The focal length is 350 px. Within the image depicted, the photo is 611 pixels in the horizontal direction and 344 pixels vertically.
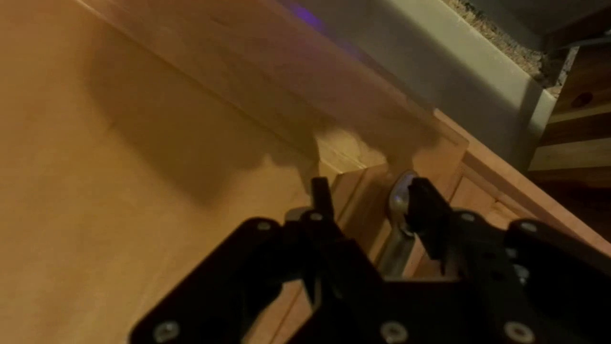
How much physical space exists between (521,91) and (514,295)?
2.317ft

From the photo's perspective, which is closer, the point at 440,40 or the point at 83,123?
the point at 83,123

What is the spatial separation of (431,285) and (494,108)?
64.5 centimetres

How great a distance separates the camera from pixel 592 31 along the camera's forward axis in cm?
49.3

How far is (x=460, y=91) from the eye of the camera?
62.2 centimetres

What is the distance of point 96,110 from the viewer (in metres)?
0.17

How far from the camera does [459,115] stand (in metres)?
0.62

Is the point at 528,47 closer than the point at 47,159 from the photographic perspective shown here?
No

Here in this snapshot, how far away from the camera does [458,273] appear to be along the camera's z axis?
3.98 inches

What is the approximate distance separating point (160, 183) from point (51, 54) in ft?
0.26

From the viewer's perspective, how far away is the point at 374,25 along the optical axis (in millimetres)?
578

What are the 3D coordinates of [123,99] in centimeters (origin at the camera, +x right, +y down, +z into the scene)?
(-9.3, -3.7, 17.7)

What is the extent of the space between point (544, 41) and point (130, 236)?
624mm

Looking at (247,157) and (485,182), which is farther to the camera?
(485,182)

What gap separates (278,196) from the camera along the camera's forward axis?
189 millimetres

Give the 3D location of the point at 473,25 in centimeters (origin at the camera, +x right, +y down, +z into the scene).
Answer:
(30.0, -26.7, 63.3)

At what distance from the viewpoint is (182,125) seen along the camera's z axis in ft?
0.59
